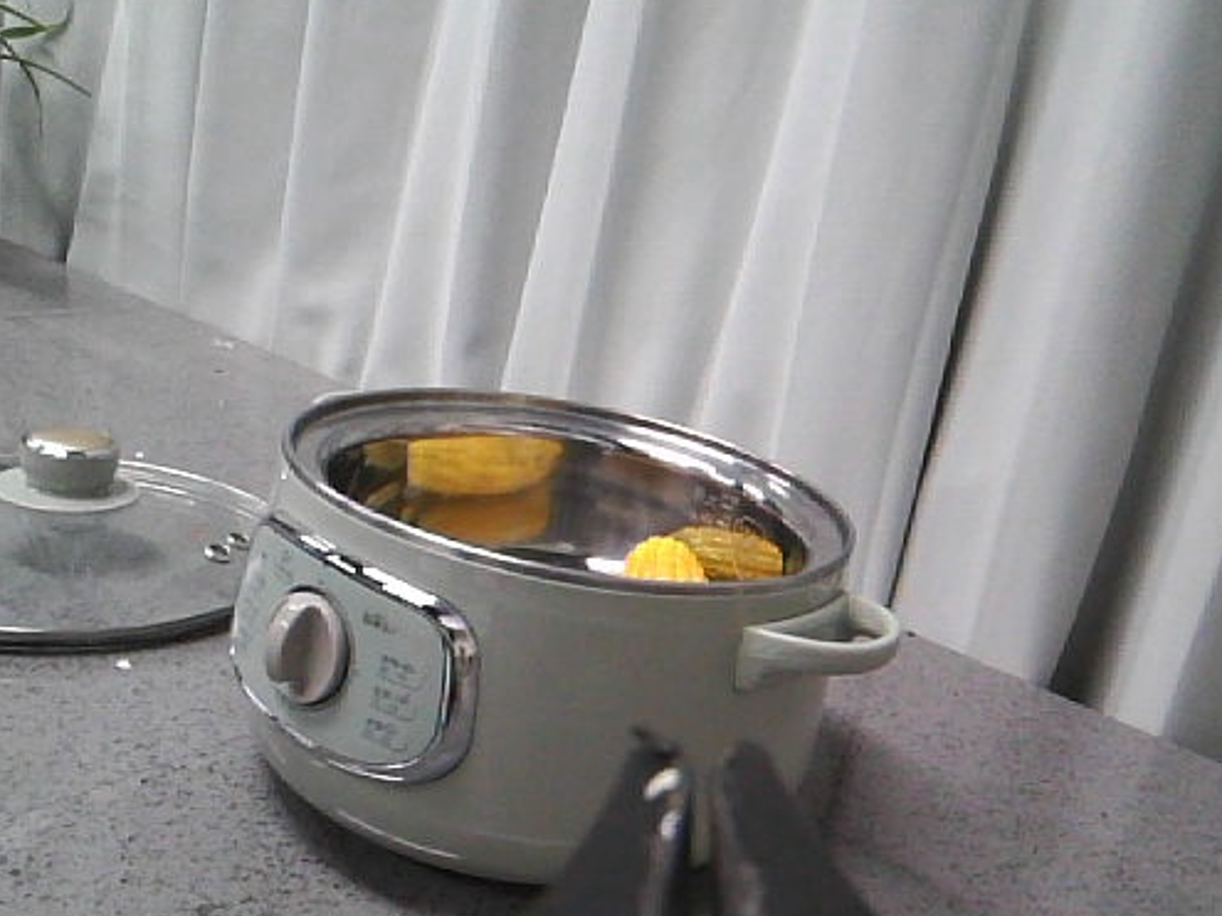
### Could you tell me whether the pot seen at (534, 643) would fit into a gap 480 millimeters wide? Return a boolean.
True

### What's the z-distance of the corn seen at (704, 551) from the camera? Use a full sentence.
Along the camera's viewing axis, the corn seen at (704, 551) is 58.1 centimeters out.

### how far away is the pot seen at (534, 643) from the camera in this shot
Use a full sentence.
From where the picture was taken, the pot seen at (534, 643) is about 40.6 centimeters away.

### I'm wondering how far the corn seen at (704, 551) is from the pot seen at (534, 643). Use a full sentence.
The pot seen at (534, 643) and the corn seen at (704, 551) sit about 18.5 centimeters from each other.

